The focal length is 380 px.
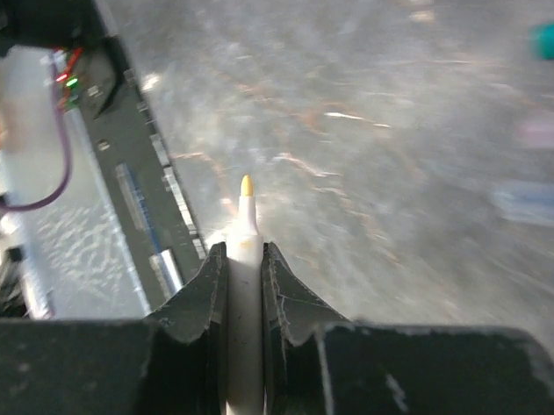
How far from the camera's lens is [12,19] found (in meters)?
0.305

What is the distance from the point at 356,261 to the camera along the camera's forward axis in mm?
212

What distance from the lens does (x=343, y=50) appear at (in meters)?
0.197

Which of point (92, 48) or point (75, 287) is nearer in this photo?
point (92, 48)

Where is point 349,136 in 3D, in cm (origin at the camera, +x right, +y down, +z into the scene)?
(3.8, -3.7, 20.2)

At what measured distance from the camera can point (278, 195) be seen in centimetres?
24.2

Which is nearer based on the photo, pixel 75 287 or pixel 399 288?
pixel 399 288

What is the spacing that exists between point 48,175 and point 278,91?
0.424 metres

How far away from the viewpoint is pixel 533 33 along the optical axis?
147 millimetres

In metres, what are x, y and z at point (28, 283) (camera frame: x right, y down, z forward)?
(-0.456, 0.140, 0.662)

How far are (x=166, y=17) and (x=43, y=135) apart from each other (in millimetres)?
318

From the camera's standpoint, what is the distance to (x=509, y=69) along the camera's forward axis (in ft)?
0.503

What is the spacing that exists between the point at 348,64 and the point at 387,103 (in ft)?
0.099

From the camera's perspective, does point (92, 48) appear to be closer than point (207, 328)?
No

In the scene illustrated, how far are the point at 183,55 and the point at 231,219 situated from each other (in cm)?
12.9

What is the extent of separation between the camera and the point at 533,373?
33mm

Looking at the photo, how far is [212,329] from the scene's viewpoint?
7.1cm

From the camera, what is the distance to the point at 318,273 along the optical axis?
230mm

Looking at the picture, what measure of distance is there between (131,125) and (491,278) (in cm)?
30.4

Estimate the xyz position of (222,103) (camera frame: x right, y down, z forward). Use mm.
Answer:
(-38, -72, 261)

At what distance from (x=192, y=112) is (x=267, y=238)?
4.44 inches

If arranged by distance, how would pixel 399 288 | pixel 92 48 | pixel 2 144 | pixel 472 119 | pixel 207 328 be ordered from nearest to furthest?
1. pixel 207 328
2. pixel 472 119
3. pixel 399 288
4. pixel 92 48
5. pixel 2 144

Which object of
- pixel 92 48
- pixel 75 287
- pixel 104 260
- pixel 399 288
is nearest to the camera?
pixel 399 288
